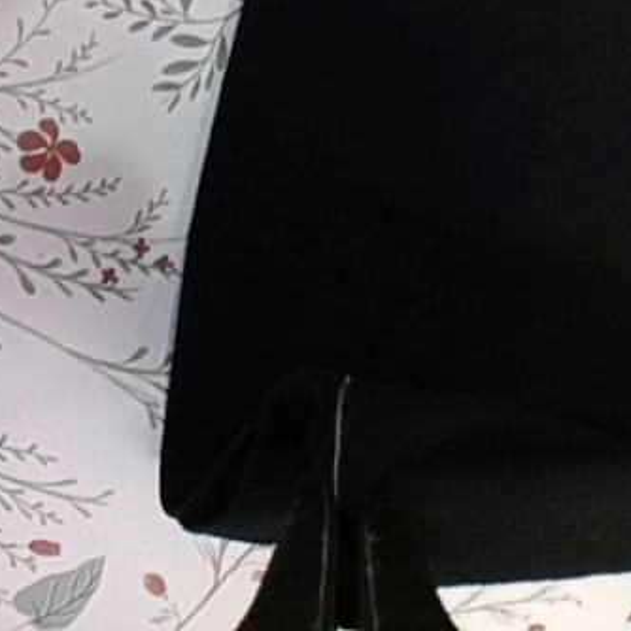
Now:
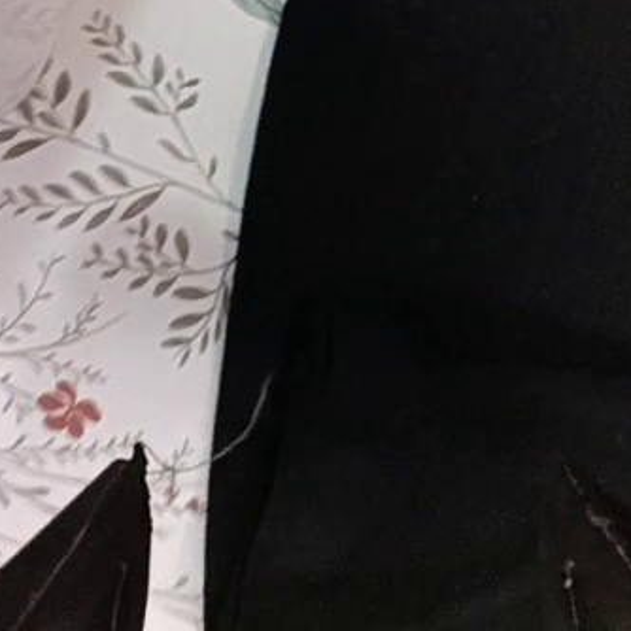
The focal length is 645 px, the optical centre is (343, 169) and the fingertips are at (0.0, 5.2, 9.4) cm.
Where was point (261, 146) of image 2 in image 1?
out of view
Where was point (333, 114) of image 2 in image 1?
out of view
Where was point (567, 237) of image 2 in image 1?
[544, 48]
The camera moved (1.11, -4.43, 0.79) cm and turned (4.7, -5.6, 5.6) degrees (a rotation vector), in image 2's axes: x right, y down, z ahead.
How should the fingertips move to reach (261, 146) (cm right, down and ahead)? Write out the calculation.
In image 1: out of view, so can't triangulate
Depth: about 15.2 cm
Right of the camera = (x - centre x) * depth / focal length = (261 - 343) * 15.2 / 645 = -1.9 cm
Down from the camera = (y - centre y) * depth / focal length = (146 - 169) * 15.2 / 645 = -0.5 cm
From the fingertips = (right, down, depth) - fingertips = (-1.9, -0.5, 15.2) - (0.0, 5.2, 9.4) = (-1.9, -5.7, 5.8) cm
Would the fingertips close on that exact spot? no
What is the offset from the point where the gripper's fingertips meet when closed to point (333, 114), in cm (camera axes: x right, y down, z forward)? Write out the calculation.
In image 1: out of view, so can't triangulate
Depth: about 15.6 cm
Right of the camera = (x - centre x) * depth / focal length = (333 - 343) * 15.6 / 645 = -0.2 cm
Down from the camera = (y - centre y) * depth / focal length = (114 - 169) * 15.6 / 645 = -1.3 cm
From the fingertips = (right, down, depth) - fingertips = (-0.2, -1.3, 15.6) - (0.0, 5.2, 9.4) = (-0.2, -6.5, 6.2) cm
Would the fingertips close on that exact spot? no
